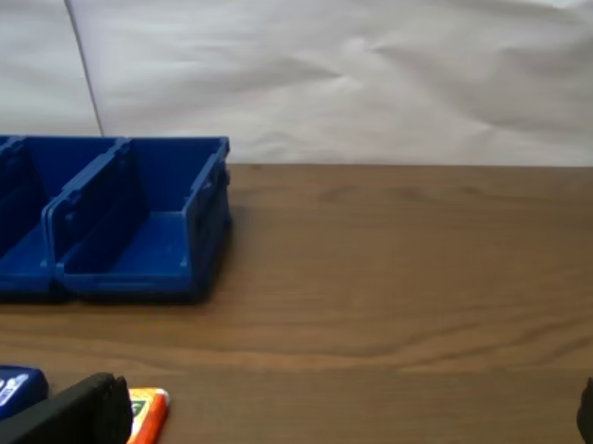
Query: In the wrist view, how should the gripper be shifted to sit in line with the orange packet (mm)?
Result: 123 left, 141 down
Query: In the wrist view, how should the gripper be shifted to sit in line with the blue pack (mm)?
Result: 200 left, 130 down
Query: to reach the blue tray near (139, 218) do the jaws go right? Return a boolean.
Result: false
Query: Tool tip moves 59 millimeters along its heading. Still short of the blue pack afterwards? Return a boolean.
Result: true
